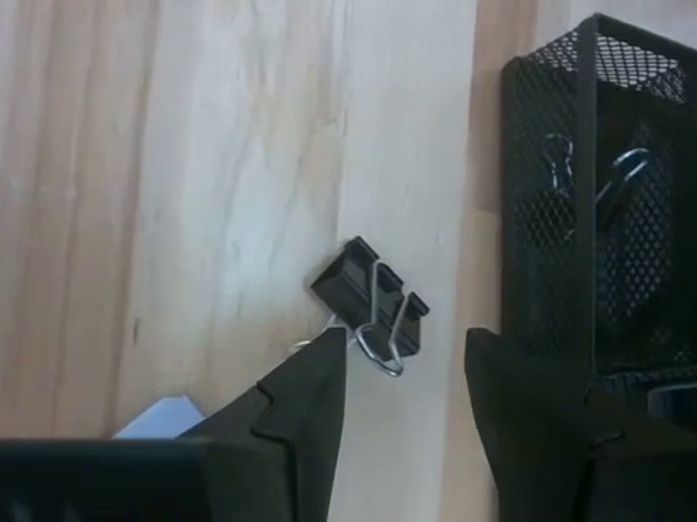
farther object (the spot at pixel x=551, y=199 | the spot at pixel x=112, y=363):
spot at pixel x=551, y=199
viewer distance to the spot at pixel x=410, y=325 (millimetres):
137
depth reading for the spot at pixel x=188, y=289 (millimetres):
124
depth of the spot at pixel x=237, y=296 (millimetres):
128
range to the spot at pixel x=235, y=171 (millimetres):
129
